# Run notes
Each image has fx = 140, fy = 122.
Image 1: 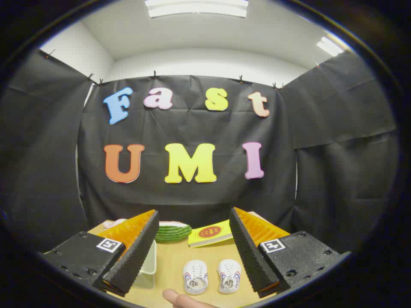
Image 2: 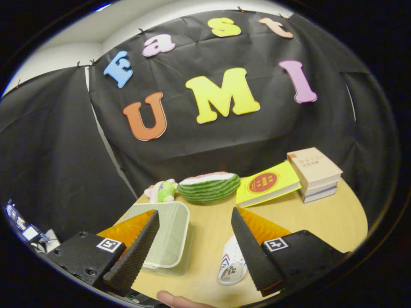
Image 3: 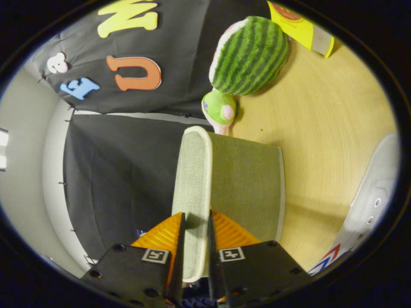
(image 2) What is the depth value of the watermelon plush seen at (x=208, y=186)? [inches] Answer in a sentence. Seen from the camera, the watermelon plush seen at (x=208, y=186) lies at a depth of 22.5 inches.
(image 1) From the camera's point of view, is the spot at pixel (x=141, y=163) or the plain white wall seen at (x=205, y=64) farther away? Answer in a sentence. Checking the plain white wall seen at (x=205, y=64) against the spot at pixel (x=141, y=163), the farther from the camera turns out to be the plain white wall seen at (x=205, y=64).
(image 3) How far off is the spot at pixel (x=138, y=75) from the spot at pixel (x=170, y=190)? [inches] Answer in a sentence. The distance of the spot at pixel (x=170, y=190) from the spot at pixel (x=138, y=75) is about 36.9 inches.
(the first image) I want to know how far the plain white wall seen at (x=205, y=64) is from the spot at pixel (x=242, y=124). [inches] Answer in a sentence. The plain white wall seen at (x=205, y=64) and the spot at pixel (x=242, y=124) are 39.8 inches apart.
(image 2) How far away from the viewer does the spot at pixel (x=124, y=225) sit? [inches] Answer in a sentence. The distance from the camera to the spot at pixel (x=124, y=225) is 3.6 inches.
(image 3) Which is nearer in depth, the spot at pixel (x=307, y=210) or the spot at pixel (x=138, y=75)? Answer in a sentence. Of the spot at pixel (x=138, y=75) and the spot at pixel (x=307, y=210), the one nearer the lens is the spot at pixel (x=307, y=210).
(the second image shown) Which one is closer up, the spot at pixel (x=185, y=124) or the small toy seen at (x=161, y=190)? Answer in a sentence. Comparing how far the spot at pixel (x=185, y=124) and the small toy seen at (x=161, y=190) are from the camera, the nearer is the small toy seen at (x=161, y=190).
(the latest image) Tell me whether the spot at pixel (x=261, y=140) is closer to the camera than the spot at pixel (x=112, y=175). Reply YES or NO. YES.
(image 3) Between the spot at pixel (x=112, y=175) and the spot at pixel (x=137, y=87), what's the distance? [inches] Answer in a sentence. Measured point to point, the spot at pixel (x=112, y=175) and the spot at pixel (x=137, y=87) are 31.7 inches apart.
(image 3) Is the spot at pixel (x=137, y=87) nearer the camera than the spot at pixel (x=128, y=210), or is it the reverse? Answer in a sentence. Between the spot at pixel (x=128, y=210) and the spot at pixel (x=137, y=87), the nearer to the camera turns out to be the spot at pixel (x=137, y=87).
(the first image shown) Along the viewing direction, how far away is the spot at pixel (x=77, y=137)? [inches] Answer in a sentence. The scene depth at the spot at pixel (x=77, y=137) is 32.5 inches.
